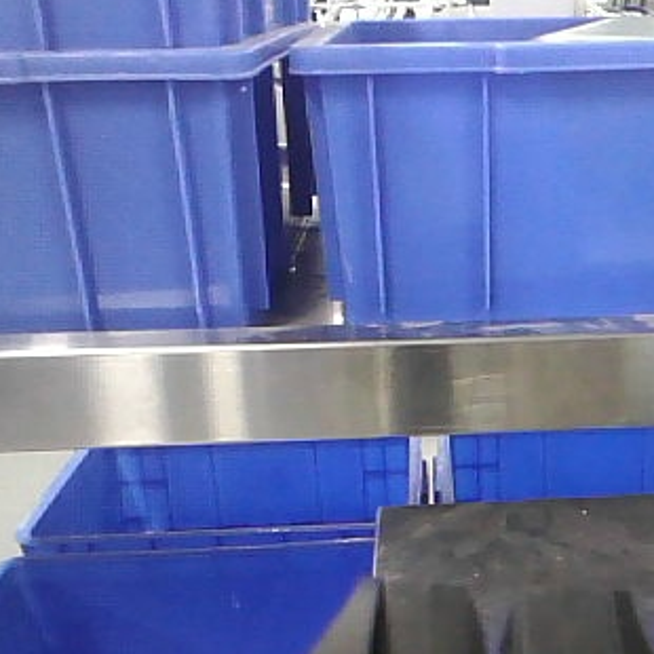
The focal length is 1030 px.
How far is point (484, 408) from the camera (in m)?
0.61
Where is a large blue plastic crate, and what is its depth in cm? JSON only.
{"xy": [17, 188], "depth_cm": 59.9}
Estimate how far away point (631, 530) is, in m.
0.59
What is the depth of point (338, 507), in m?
1.50
